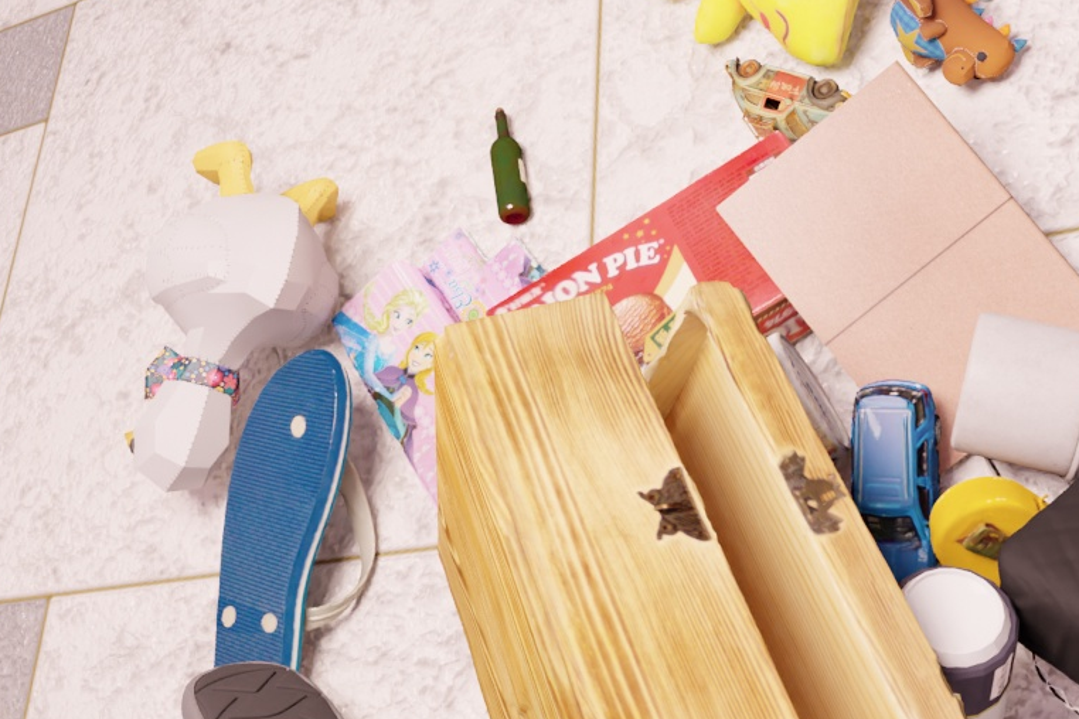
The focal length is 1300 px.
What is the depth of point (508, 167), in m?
1.00
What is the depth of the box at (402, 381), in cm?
94.5
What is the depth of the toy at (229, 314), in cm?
99.2
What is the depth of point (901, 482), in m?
0.73
